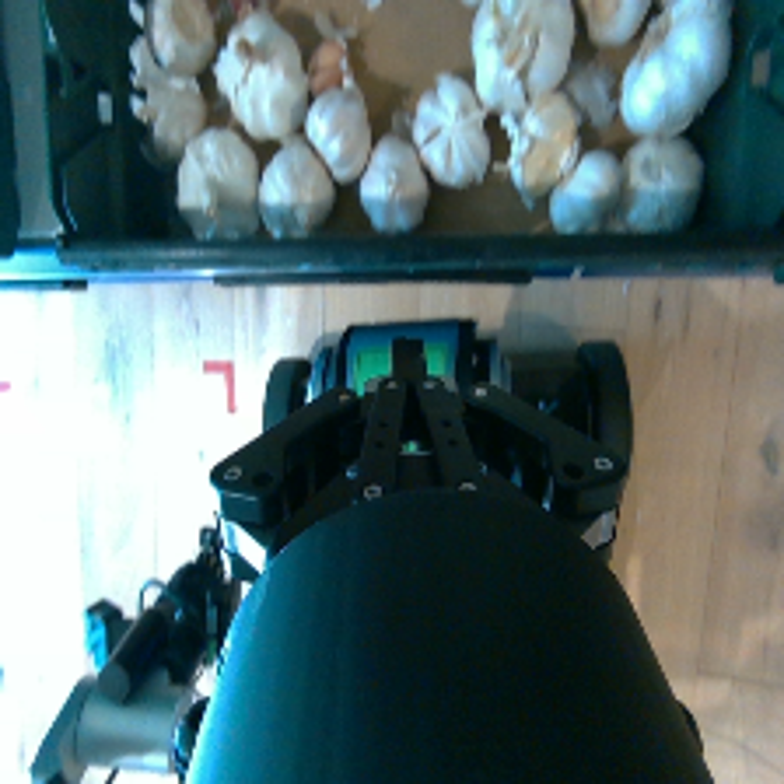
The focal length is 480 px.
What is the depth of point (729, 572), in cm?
73.9
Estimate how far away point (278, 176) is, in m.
0.27
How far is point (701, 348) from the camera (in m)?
0.72
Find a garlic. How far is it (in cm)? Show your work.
Location: (218, 173)
Endpoints: (180, 183), (257, 183)
Apparent size = 257 − 180 = 77 px
Physical size ≈ 4.4 cm
Distance = focal length × physical size / apparent size = 480 × 4.4 / 77 = 27.4 cm
